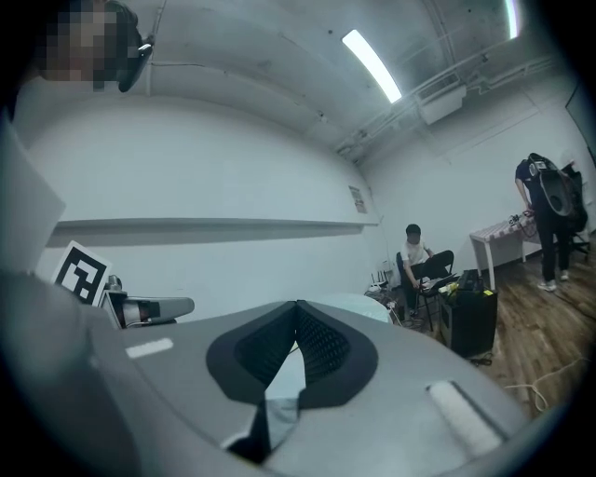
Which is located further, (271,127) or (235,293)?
(271,127)

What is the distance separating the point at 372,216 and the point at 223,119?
9.782ft

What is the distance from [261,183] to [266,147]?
0.568m

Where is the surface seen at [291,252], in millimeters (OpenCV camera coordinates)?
(-86, 191, 1495)

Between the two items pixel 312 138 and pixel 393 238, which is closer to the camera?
pixel 312 138

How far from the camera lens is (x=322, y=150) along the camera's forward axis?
2.325 metres

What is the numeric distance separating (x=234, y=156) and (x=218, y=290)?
1.237 m

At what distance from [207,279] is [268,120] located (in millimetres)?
2178

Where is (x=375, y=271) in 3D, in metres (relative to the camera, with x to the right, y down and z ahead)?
(1.433, 0.682, 2.400)

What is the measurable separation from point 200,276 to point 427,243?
3.358 m

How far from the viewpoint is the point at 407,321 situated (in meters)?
1.330

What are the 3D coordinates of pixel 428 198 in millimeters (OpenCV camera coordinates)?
(2428, -677, 2040)

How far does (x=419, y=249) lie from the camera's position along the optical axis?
1684mm

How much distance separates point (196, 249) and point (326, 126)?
8.492ft

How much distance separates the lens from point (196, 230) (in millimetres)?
1007

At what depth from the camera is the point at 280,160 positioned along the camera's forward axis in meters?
1.597

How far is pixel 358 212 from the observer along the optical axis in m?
2.389

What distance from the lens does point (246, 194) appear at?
1.202 m

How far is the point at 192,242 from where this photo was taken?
0.967 meters

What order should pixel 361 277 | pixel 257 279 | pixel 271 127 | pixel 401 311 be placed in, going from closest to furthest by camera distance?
pixel 257 279 < pixel 401 311 < pixel 271 127 < pixel 361 277

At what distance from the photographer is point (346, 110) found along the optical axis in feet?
6.111

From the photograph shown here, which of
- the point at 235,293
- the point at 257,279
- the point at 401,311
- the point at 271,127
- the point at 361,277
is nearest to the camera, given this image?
the point at 235,293

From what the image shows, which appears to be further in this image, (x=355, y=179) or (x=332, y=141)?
(x=355, y=179)
